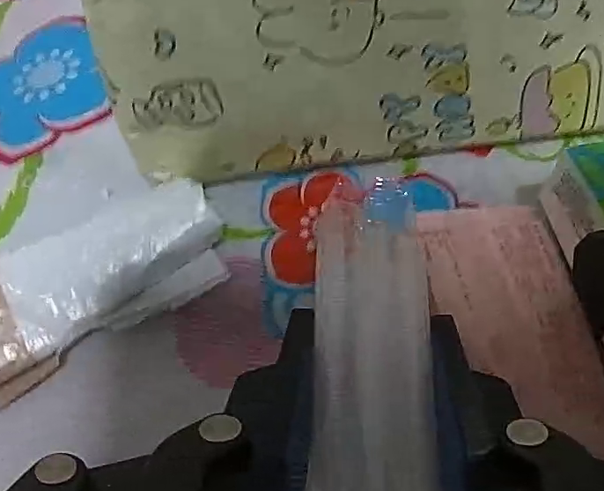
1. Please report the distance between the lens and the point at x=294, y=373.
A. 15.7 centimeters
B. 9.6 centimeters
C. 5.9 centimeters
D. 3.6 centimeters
B.
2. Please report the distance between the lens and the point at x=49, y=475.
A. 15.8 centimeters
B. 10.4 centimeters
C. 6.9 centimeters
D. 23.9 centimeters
C.
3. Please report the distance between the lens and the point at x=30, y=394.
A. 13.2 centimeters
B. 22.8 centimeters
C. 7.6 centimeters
A.
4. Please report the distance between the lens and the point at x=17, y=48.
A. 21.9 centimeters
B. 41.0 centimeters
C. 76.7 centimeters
A.
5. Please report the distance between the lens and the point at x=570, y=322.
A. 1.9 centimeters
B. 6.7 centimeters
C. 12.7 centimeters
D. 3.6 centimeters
C.
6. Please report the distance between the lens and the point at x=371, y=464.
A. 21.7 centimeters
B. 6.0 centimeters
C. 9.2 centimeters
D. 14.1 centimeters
C.
